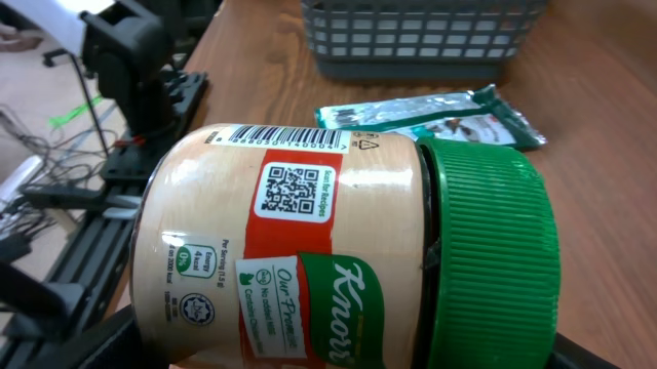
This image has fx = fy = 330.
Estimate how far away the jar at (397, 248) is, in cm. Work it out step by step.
Physical span ≈ 8.2 cm
Opposite edges: (132, 244), (556, 251)
Span in pixels = √((556 − 132)² + (251 − 244)²) = 424 px
Distance from the camera = focal length × physical span ÷ span in pixels = 330 × 8.2 ÷ 424 = 6.4 cm
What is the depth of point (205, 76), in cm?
54.4
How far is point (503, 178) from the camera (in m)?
0.070
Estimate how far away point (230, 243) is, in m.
0.062
